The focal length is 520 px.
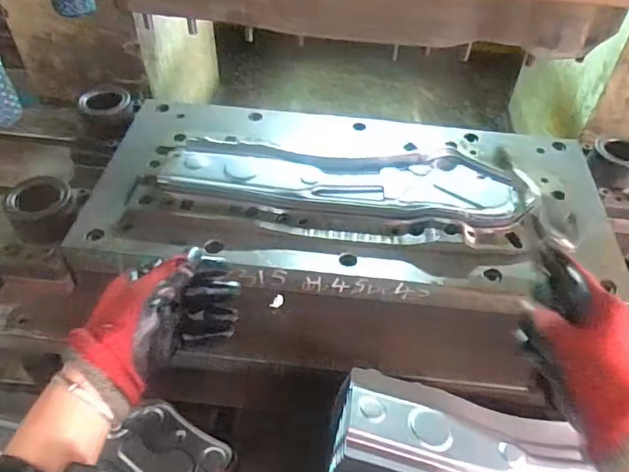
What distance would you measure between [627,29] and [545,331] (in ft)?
2.63

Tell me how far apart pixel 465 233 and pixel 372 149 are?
18.6 centimetres

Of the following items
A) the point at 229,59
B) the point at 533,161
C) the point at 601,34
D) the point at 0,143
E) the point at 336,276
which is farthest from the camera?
the point at 229,59

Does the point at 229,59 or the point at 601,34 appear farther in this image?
the point at 229,59

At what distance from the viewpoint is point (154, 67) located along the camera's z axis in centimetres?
109.0

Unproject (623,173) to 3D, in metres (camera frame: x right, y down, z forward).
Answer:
(0.423, -0.085, 0.705)

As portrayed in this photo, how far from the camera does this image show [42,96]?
1.13 meters

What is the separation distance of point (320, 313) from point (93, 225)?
0.28 metres

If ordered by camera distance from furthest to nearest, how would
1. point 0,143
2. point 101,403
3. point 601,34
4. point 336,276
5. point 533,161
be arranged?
1. point 0,143
2. point 533,161
3. point 336,276
4. point 601,34
5. point 101,403

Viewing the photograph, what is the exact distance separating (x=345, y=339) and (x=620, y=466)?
1.162 ft

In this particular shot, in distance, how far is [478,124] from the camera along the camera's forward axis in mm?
1516

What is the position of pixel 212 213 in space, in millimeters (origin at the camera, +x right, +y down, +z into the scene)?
(-116, -25, 598)

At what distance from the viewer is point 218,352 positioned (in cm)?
59.2

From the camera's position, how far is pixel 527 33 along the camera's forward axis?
0.43 metres

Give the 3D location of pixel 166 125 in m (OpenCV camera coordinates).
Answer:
(-0.198, -0.147, 0.705)

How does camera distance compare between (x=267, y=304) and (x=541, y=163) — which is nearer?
(x=267, y=304)

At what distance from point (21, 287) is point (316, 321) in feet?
1.13

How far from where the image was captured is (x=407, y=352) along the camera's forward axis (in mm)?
619

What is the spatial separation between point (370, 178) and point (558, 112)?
2.476 ft

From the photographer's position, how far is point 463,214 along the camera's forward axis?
601 mm

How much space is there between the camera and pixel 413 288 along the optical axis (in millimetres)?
570

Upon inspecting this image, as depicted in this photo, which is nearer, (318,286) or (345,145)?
(318,286)

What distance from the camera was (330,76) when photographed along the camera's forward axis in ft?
5.71
